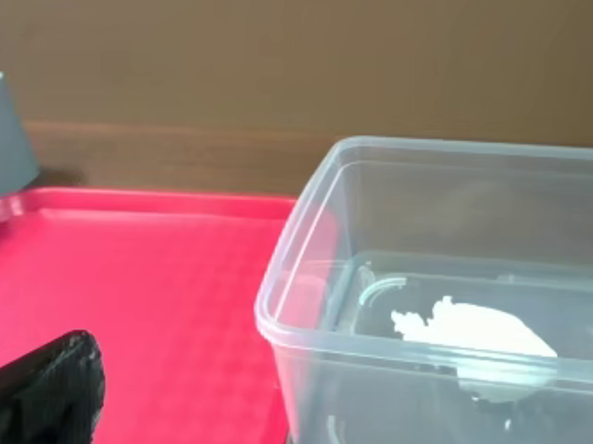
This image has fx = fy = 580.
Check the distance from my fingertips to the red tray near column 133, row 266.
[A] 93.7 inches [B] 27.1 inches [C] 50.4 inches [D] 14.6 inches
[D]
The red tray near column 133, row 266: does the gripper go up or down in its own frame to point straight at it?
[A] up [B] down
[B]
